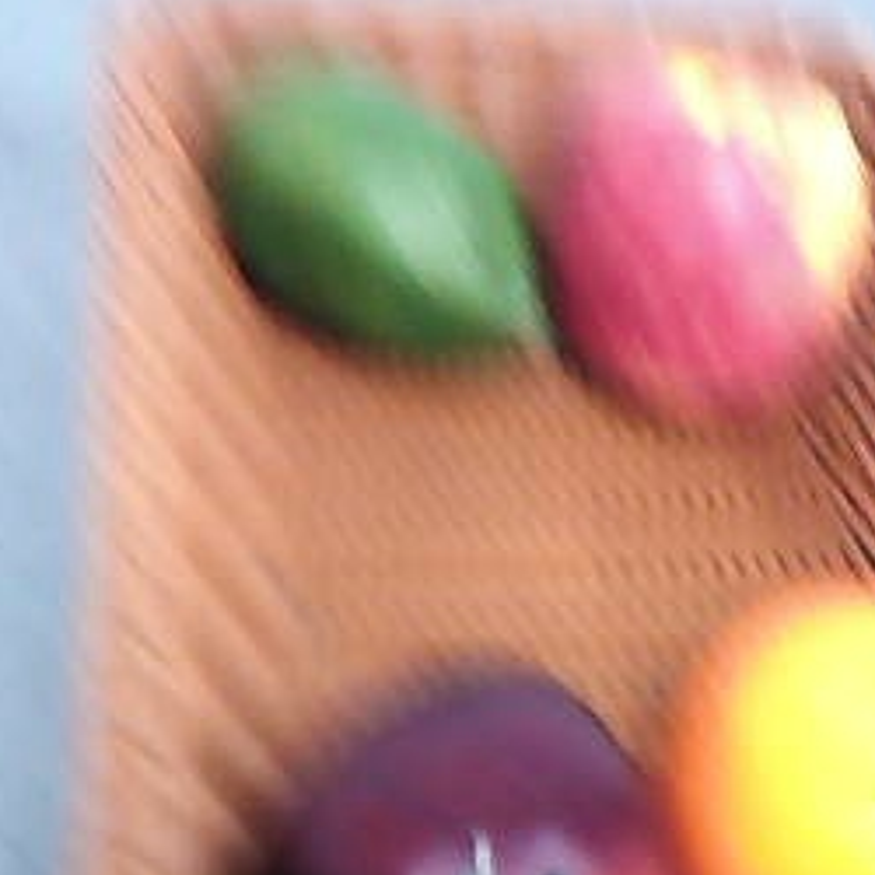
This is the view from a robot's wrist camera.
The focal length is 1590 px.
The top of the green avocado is 7 cm above the table.
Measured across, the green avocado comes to 5 cm.
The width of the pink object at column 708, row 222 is 7 cm.
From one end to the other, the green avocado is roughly 9 cm.
